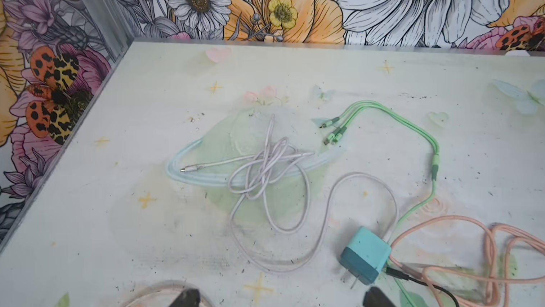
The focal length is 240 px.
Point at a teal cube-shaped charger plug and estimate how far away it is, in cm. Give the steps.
Pixel: (365, 252)
Endpoints: (352, 274), (379, 237)
Span in the image = √((379 − 352)² + (274 − 237)²) = 46 px
Real span ≈ 4.9 cm
Distance = focal length × real span ÷ span in the image = 240 × 4.9 ÷ 46 = 25.6 cm
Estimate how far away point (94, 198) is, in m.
0.329
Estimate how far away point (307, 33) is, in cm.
52.7
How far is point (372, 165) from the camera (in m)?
0.356
